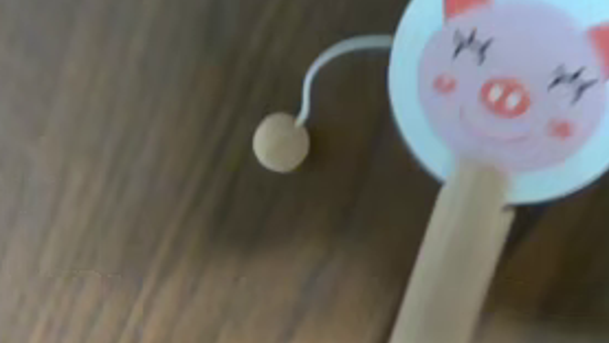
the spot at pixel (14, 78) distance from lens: 201 millimetres
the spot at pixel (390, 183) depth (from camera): 152 millimetres
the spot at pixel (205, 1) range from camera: 173 millimetres
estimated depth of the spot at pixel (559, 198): 135 millimetres
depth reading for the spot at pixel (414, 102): 139 millimetres
